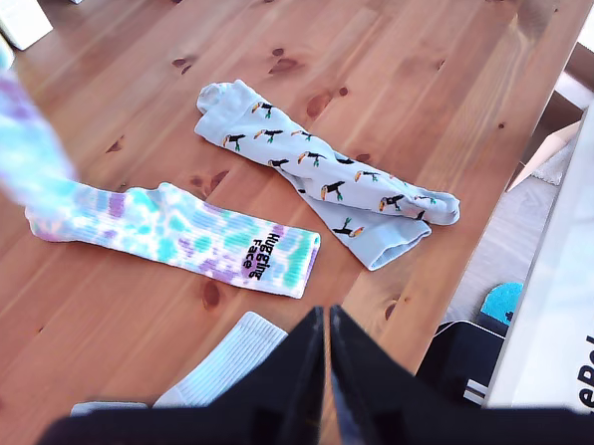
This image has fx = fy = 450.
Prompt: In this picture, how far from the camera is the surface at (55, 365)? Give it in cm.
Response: ~42.0 centimetres

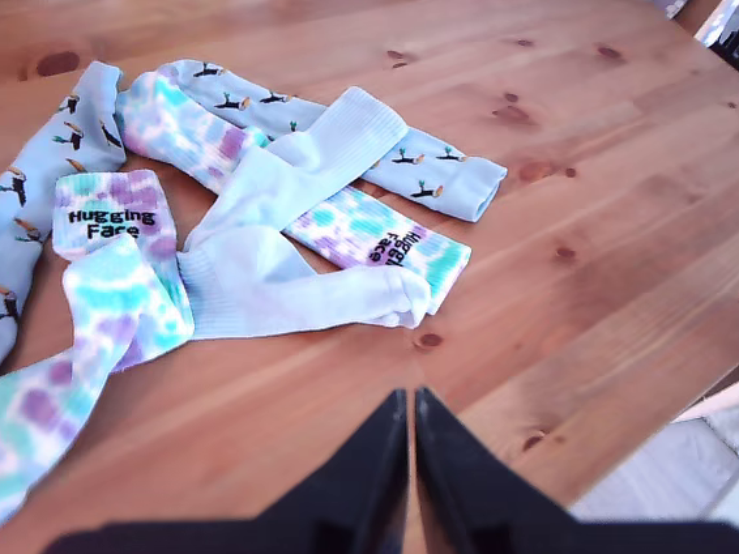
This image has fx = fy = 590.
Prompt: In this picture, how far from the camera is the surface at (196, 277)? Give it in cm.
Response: ~40.1 centimetres

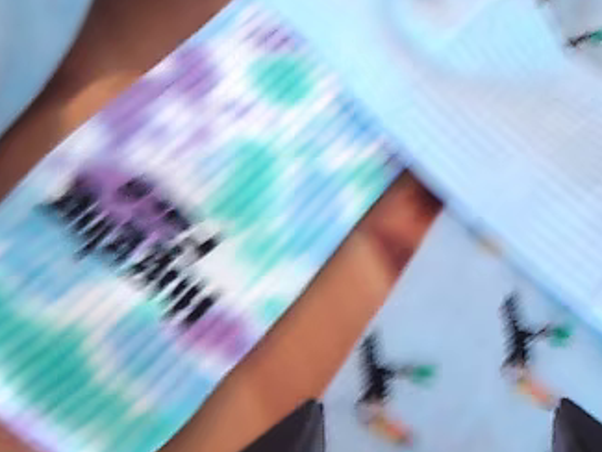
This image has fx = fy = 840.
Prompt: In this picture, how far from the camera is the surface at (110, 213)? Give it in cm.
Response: ~23.2 centimetres

